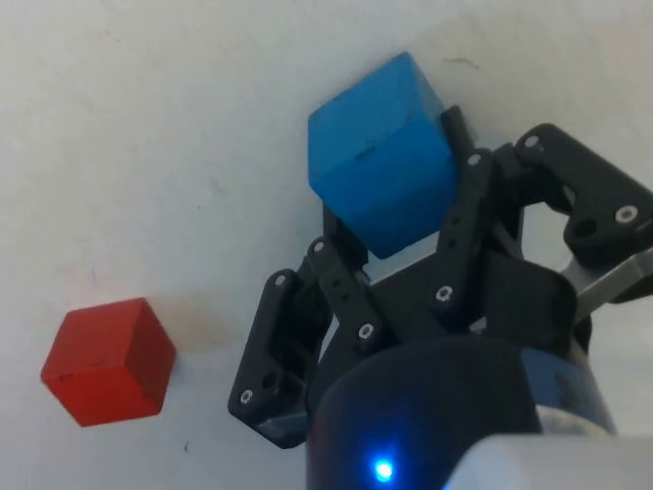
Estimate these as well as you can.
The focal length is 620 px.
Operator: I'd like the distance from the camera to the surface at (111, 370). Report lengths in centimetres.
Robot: 33.0 centimetres
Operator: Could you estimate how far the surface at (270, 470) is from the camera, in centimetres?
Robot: 48.9 centimetres
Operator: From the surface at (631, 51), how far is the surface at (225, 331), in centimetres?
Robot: 26.3 centimetres
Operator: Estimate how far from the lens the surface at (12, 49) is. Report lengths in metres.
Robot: 0.269 metres
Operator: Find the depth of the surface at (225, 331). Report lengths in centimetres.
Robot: 38.5 centimetres
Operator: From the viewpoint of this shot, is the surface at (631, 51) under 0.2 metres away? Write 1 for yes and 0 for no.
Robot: 0
